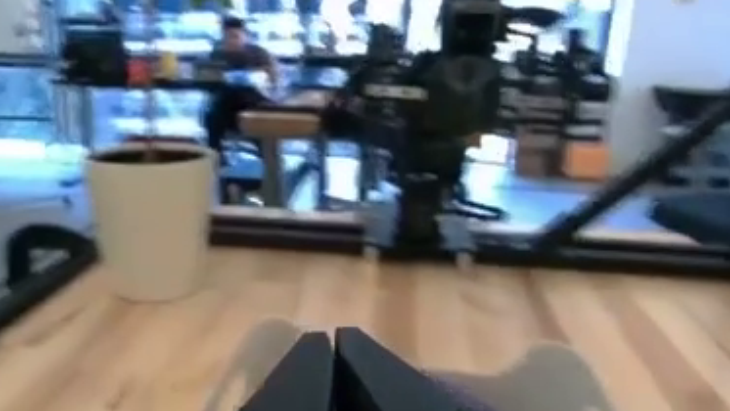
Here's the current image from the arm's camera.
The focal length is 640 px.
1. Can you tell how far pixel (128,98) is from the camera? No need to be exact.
4192 mm
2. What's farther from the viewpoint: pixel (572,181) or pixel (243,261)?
pixel (572,181)
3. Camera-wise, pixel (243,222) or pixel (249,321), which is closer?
pixel (249,321)
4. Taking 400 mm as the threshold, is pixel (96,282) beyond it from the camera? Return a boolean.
true
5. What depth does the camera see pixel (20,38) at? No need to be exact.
4409 mm
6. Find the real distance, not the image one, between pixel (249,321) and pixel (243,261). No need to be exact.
161 mm
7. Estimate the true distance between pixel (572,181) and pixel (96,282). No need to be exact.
4222 mm
